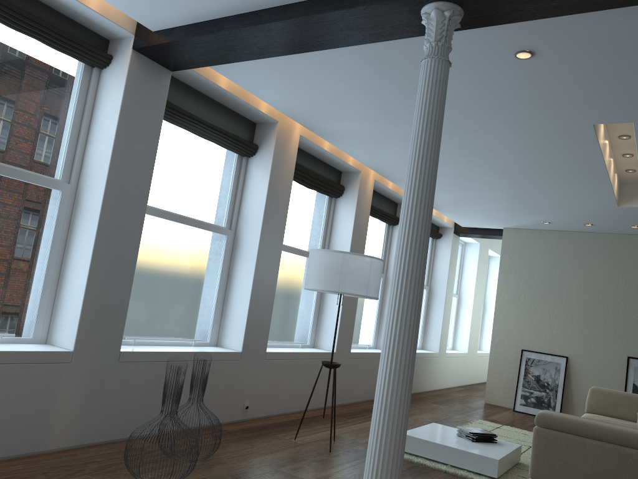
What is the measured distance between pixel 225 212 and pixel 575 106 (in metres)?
3.29

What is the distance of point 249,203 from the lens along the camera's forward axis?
564 cm

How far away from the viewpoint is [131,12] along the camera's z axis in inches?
147

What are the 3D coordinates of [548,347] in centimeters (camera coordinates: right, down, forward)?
(369, 174, 887)

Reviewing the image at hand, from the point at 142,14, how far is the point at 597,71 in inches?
120

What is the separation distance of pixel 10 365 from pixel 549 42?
386 cm

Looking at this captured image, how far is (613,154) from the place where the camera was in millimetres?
5985

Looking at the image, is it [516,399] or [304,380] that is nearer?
[304,380]

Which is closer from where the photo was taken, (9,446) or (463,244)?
(9,446)

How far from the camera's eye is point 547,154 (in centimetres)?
540

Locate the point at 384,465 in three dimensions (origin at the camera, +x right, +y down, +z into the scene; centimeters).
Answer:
(31, 108, 265)

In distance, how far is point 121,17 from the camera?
3.99 m

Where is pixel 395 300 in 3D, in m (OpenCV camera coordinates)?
(0.38, 0.30, 2.76)

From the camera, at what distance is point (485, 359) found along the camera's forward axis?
12.7 m

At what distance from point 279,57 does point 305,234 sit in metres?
3.03

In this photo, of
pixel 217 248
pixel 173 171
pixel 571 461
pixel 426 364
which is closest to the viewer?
pixel 571 461

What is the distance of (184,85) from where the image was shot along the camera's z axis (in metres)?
4.91

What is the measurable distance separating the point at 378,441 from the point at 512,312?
23.7 feet

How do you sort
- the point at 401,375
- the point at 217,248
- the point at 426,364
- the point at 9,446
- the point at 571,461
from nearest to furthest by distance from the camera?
the point at 401,375 → the point at 9,446 → the point at 571,461 → the point at 217,248 → the point at 426,364

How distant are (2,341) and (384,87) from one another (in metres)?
3.31

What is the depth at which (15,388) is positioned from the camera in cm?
350

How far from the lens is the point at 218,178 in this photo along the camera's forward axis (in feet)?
17.9

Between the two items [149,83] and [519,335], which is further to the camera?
[519,335]
